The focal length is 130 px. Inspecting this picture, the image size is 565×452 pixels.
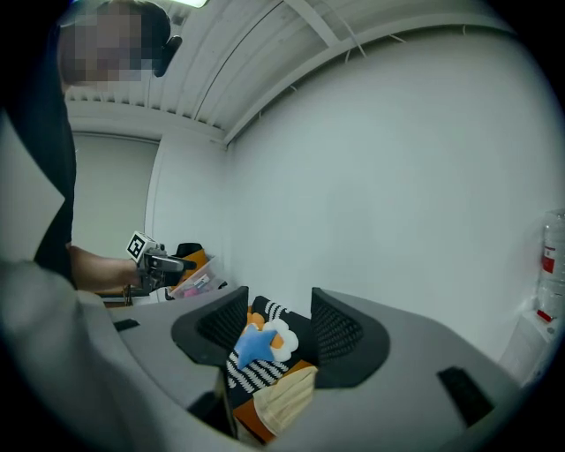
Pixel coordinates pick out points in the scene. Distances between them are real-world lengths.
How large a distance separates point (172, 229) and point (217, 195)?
2.459 ft

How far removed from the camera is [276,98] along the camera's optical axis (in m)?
1.303

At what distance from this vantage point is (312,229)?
2.831 ft

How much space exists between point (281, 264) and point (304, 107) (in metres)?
1.401

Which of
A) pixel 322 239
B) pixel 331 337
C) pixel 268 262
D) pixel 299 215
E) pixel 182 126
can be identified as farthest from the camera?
pixel 182 126

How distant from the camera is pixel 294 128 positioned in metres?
1.054

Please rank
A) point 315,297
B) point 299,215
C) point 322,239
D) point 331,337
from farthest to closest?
point 299,215 → point 322,239 → point 315,297 → point 331,337

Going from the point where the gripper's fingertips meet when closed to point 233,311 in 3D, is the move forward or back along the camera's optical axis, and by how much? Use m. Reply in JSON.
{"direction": "back", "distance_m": 0.034}

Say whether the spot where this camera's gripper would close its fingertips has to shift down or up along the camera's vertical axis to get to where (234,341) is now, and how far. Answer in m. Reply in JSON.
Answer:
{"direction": "down", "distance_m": 0.027}

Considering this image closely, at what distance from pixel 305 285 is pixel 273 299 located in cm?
39.1

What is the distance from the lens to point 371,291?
56.5 cm

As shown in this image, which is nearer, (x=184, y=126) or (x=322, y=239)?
(x=322, y=239)

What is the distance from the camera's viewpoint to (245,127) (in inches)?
68.59

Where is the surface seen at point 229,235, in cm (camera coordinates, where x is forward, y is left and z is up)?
(173.0, 68.6, -16.8)

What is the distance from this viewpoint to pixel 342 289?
0.675m

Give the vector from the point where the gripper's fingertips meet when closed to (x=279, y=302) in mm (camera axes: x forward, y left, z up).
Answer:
(912, 7, -610)

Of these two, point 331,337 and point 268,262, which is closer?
point 331,337

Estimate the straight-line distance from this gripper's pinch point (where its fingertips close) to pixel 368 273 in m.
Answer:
0.695

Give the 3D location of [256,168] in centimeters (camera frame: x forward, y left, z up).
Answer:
(141.1, 27.3, 60.7)

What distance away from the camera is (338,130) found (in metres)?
0.759

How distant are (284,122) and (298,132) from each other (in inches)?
11.78

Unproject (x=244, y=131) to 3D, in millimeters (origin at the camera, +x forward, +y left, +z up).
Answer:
(1777, 563, 1388)

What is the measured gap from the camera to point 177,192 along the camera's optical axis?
139.5cm

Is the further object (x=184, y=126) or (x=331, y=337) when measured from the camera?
(x=184, y=126)

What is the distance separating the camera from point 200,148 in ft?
5.327

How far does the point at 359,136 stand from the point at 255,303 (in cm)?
154.2

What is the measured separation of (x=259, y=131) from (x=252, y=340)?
6.787ft
